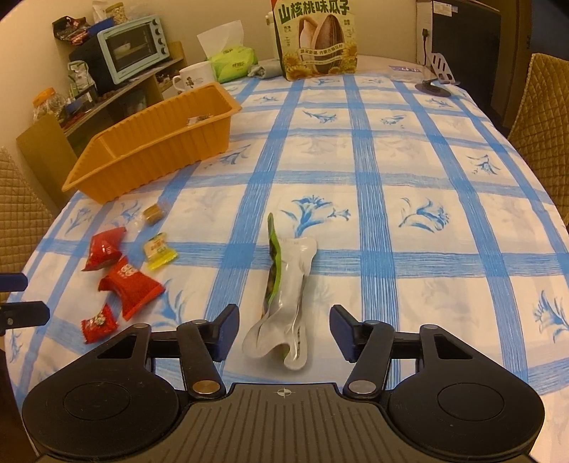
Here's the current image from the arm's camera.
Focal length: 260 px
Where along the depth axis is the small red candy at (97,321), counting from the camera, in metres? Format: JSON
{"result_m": 0.187}
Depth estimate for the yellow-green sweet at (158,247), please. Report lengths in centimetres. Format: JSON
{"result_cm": 24.1}
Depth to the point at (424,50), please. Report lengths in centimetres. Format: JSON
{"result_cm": 71.9}
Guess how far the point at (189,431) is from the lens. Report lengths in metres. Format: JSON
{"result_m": 0.041}
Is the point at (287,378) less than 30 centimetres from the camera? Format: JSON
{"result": true}
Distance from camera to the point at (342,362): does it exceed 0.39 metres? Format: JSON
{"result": false}
